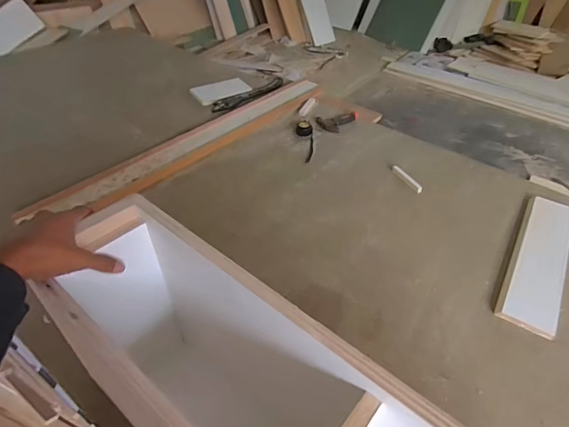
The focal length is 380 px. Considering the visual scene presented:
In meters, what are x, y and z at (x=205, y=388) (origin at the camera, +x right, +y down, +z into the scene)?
(-0.135, 0.303, 0.683)

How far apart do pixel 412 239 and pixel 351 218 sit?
172 mm

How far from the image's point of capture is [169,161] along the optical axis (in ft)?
3.853

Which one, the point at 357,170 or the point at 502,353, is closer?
the point at 502,353

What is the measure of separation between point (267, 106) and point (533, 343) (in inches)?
44.12

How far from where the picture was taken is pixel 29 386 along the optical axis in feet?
4.577

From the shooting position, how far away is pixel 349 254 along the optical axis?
0.944 metres

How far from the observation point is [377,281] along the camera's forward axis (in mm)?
881

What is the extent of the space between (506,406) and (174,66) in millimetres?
1620

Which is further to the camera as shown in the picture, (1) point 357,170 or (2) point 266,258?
(1) point 357,170

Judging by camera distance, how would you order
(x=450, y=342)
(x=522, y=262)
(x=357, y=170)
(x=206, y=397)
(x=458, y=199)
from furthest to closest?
(x=357, y=170), (x=458, y=199), (x=522, y=262), (x=450, y=342), (x=206, y=397)

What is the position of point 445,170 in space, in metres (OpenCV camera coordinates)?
(0.511, -0.137, 1.172)

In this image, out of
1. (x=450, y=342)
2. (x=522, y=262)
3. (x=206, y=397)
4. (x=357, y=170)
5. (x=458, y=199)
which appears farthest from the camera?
(x=357, y=170)

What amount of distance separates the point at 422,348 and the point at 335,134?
0.807 metres

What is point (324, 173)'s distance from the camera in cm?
119.1

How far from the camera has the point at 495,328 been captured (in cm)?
77.3

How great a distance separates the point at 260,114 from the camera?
1.413 meters

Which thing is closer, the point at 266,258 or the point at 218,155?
the point at 266,258

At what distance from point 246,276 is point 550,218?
3.093 ft

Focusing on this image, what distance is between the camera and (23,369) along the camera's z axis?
145.4 centimetres

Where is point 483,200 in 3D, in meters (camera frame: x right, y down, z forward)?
(0.583, -0.037, 1.072)

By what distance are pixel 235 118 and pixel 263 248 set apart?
0.643 metres

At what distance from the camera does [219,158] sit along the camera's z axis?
1.224 meters
